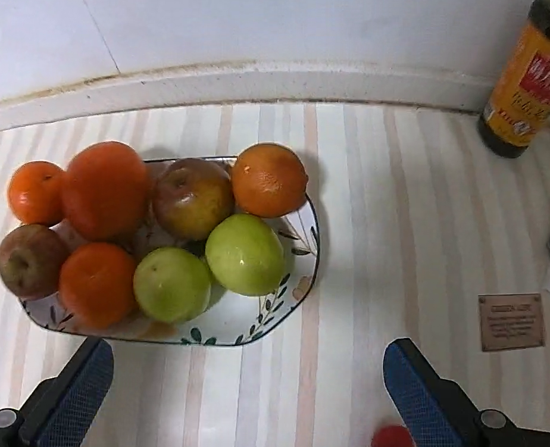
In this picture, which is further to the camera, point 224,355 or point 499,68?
point 499,68

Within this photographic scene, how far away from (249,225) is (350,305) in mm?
104

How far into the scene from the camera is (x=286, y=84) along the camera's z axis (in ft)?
1.159

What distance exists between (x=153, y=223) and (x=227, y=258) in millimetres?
99

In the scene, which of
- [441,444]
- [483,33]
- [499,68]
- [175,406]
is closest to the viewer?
[441,444]

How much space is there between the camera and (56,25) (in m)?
0.273

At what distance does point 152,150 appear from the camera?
354 mm

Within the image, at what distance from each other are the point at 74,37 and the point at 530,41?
414 millimetres

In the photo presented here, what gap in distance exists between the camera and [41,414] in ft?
0.212

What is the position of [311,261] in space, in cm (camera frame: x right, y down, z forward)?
(2.6, 2.8, 26.9)

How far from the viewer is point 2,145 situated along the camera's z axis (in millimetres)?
378

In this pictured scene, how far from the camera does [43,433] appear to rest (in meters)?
0.060

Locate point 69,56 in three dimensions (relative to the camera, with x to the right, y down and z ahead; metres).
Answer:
(-0.209, -0.178, 0.313)

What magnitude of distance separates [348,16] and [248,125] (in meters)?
0.146

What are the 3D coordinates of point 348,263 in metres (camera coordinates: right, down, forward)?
(0.060, 0.032, 0.295)

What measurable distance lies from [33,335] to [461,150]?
453 millimetres

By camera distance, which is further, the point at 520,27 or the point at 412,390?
the point at 520,27

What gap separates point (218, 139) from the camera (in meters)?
0.354

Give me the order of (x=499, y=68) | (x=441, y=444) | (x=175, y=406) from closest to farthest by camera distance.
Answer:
(x=441, y=444) < (x=175, y=406) < (x=499, y=68)

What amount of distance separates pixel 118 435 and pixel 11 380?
125 millimetres

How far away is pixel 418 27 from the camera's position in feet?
0.943

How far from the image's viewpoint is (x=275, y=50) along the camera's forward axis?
327mm

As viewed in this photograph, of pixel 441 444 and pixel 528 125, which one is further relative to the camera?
pixel 528 125
